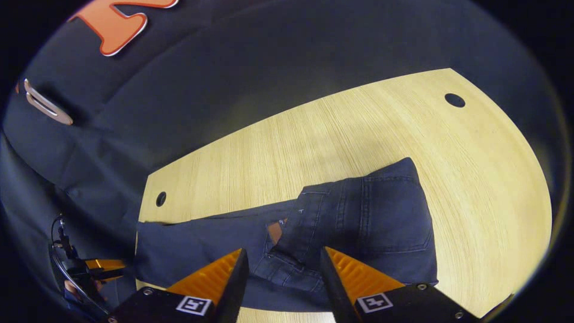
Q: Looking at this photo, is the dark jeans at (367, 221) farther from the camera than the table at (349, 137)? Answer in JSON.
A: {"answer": false}
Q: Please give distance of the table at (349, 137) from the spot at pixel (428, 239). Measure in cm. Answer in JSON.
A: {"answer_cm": 26.5}
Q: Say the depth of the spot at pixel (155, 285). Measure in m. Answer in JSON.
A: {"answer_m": 0.307}
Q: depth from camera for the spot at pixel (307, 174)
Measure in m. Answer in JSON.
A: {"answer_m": 0.369}
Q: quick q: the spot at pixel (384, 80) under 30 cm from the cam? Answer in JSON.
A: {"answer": false}
